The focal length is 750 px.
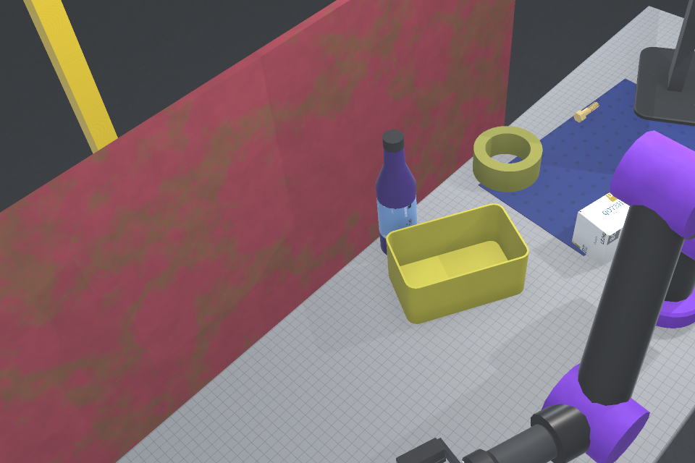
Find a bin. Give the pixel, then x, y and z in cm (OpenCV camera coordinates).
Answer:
(454,257), at (16.9, 4.1, 119.0)

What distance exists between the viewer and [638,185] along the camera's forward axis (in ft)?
2.684

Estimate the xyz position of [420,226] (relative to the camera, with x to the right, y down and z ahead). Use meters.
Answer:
(0.109, -0.008, 1.131)

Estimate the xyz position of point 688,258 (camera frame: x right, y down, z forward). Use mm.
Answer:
(448, 36, 990)

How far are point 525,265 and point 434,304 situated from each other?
14.3 cm

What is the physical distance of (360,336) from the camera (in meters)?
1.109

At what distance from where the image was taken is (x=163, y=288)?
1434mm

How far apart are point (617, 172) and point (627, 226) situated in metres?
0.063

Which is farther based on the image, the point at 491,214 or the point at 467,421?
the point at 491,214

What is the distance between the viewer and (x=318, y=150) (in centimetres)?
157.9

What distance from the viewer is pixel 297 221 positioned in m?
1.649

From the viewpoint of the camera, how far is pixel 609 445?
0.859 metres

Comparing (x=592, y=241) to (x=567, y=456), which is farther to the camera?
(x=592, y=241)

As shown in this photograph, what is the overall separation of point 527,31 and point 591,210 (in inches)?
73.23

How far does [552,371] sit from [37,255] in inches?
31.34

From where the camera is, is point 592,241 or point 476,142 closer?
point 592,241

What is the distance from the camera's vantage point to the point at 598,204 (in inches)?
45.03

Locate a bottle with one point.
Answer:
(394, 189)

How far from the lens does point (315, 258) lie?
177.7 centimetres
